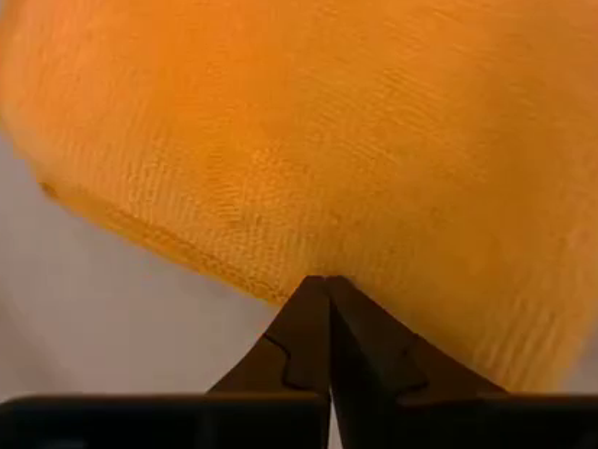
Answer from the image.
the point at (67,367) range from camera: 15.0 cm
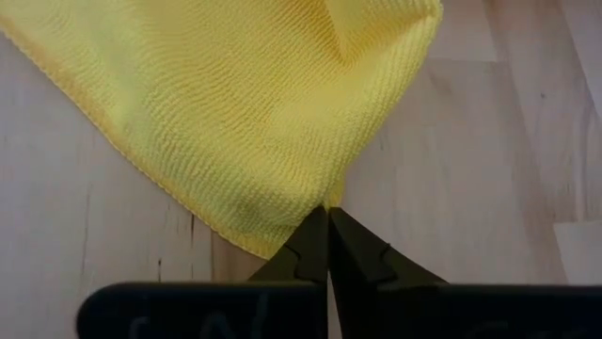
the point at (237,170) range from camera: 11.3 cm
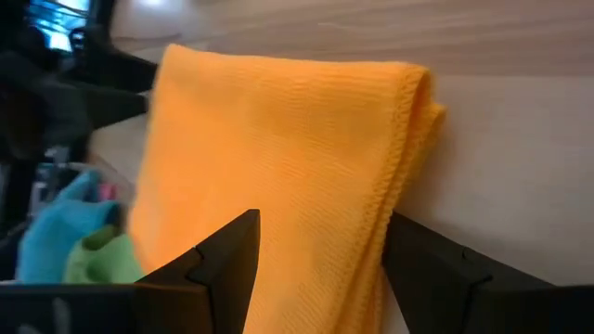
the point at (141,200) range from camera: 23.1 cm
